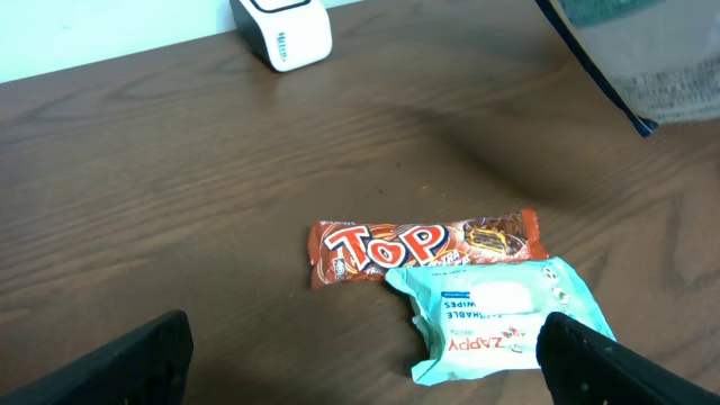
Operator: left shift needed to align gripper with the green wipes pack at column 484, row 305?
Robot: No
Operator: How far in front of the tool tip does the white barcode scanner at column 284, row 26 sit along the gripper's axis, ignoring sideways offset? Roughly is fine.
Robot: About 39 cm.
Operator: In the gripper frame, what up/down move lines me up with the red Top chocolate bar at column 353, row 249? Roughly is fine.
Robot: The TCP, moving up or down in the gripper's own frame to center on the red Top chocolate bar at column 353, row 249, needs to go 7 cm down.
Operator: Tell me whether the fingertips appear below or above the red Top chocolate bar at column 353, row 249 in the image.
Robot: In the image, the fingertips are below the red Top chocolate bar at column 353, row 249.
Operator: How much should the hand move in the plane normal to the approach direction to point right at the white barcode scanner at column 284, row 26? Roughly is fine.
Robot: The gripper should go 9 cm left and 7 cm up.
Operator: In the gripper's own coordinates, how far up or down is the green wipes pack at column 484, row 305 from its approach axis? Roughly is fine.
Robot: The up/down move of the end effector in its own frame that lines it up with the green wipes pack at column 484, row 305 is 7 cm down.
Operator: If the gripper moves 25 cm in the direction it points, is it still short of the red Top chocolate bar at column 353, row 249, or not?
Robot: No
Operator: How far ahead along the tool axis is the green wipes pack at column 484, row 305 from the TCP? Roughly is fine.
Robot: That'd be 9 cm.
